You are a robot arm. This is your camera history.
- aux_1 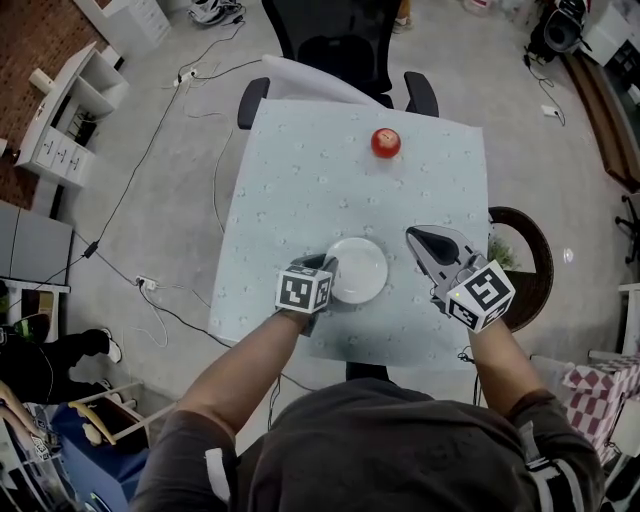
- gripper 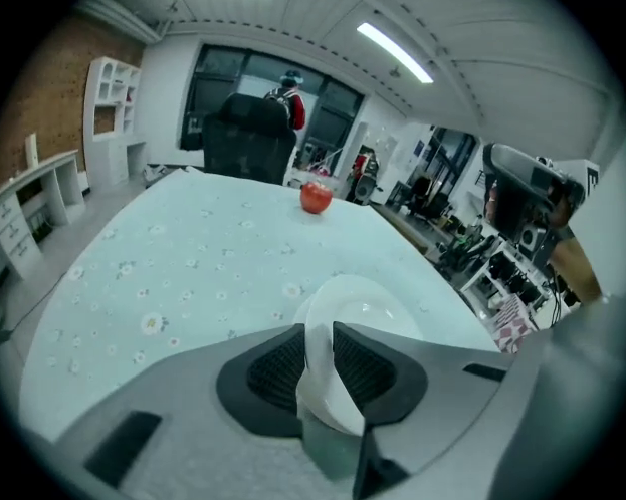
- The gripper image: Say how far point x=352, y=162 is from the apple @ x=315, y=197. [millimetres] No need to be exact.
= 3189
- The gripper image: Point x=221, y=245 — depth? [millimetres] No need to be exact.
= 198
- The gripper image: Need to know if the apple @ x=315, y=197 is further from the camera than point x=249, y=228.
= Yes.
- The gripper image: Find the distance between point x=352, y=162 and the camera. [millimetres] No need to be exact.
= 2896
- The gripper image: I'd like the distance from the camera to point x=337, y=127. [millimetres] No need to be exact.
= 2926
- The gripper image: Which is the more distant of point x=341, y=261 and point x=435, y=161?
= point x=435, y=161
